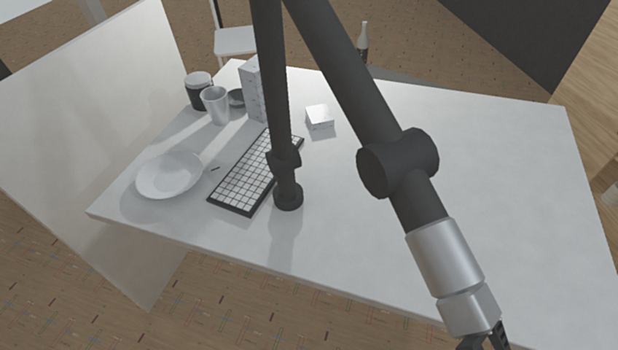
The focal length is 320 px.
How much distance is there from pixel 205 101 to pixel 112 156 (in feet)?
1.619

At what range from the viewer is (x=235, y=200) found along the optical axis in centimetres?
78.4

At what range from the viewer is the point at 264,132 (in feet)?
3.138

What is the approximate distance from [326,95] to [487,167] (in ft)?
1.780

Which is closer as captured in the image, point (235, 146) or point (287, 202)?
point (287, 202)

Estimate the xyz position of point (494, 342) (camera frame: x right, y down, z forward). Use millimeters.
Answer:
(167, 150, 288)

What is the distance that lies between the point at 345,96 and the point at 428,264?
0.178m

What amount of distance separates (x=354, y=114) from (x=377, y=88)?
3.6 centimetres

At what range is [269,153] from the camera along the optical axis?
2.192ft

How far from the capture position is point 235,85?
1156mm

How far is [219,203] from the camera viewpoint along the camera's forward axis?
2.571ft

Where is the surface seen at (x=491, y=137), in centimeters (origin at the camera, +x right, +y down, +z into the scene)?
(52.9, -10.9, 92.7)

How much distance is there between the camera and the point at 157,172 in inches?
34.39

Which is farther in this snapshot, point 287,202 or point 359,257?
point 287,202

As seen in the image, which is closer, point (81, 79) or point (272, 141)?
point (272, 141)

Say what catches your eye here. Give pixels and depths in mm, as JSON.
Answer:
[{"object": "jar", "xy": [197, 87], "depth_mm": 987}, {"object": "cup", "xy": [216, 106], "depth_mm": 939}, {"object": "plate", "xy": [168, 174], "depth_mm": 868}, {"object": "keyboard", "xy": [248, 179], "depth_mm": 829}]

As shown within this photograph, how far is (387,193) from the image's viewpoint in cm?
30.8

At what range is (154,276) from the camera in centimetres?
153.7
